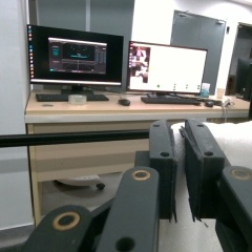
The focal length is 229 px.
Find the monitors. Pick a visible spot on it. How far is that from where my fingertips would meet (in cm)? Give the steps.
Where the fingertips would meet: at (172, 141), depth: about 11.4 cm
Monitors: at (115, 59), depth: about 162.7 cm
Ahead = object depth - fingertip depth = 162.7 - 11.4 = 151.3 cm
Right of the fingertips: about -27.1 cm
Down from the fingertips: about -48.5 cm
Distance = sqrt(ahead^2 + right^2 + down^2) = sqrt(151.3^2 + (-27.1)^2 + (-48.5)^2) = 161.2 cm
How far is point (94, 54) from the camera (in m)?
1.553
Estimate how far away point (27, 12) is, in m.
1.458
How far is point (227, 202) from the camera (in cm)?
6.5
